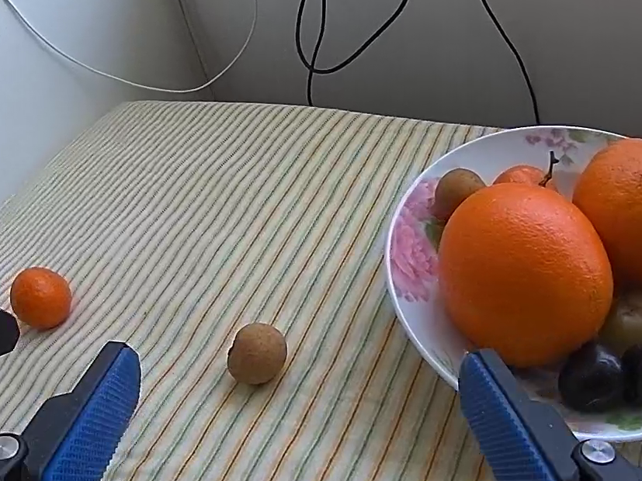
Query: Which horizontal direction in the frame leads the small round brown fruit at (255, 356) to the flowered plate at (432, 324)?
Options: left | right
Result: right
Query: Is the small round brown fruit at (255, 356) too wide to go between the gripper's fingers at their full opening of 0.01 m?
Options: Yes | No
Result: Yes
